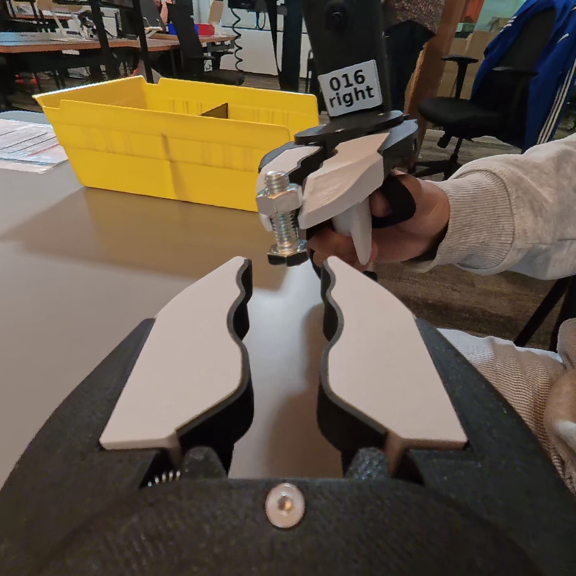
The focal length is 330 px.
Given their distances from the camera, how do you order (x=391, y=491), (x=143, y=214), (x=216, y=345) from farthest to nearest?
(x=143, y=214) → (x=216, y=345) → (x=391, y=491)

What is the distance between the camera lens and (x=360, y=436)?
0.069 metres

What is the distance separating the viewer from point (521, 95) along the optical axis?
1.810 meters

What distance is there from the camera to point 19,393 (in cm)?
19.8

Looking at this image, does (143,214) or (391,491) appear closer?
(391,491)

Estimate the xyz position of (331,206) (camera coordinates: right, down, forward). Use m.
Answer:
(0.019, -0.035, 0.140)

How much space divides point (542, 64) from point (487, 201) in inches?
86.36

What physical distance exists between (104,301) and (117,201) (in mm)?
191

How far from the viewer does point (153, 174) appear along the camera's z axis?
1.271 feet

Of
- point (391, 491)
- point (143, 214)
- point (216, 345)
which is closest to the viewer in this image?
point (391, 491)

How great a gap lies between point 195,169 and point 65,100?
143 millimetres

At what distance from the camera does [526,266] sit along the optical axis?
319 mm

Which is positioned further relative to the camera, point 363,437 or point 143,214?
point 143,214

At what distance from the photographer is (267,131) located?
0.323 meters

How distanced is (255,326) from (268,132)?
0.196 m

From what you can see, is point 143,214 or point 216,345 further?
point 143,214

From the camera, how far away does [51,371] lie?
0.212m

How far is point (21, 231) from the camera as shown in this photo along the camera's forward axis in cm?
33.6

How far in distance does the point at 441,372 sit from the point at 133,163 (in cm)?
40.7

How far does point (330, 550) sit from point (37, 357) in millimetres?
244

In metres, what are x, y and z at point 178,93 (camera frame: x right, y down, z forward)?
(-0.169, -0.300, 0.504)

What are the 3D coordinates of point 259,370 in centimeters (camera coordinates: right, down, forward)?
(-1.9, 5.5, 22.2)

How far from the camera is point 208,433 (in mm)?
68
